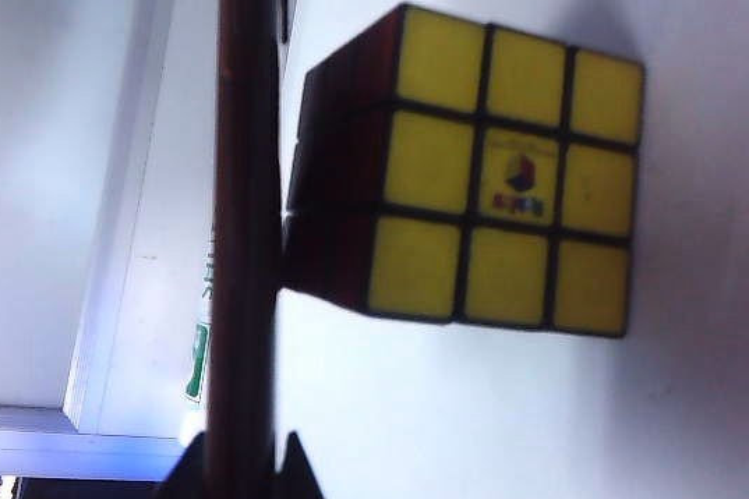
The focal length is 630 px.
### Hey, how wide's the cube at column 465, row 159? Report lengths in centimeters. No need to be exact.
Maybe 8 cm.

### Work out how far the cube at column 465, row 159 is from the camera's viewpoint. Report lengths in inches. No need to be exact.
Maybe 5 in.

